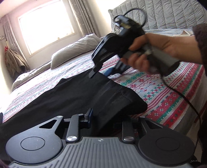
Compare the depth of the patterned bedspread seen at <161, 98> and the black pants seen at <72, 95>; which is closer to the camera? the patterned bedspread
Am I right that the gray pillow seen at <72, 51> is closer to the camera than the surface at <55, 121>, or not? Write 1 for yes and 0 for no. 0
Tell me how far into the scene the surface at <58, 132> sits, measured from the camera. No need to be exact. approximately 7 cm
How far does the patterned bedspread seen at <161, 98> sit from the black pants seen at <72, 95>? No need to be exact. approximately 20 cm
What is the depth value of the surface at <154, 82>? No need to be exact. approximately 19 cm
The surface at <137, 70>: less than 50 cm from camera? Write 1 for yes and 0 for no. 1
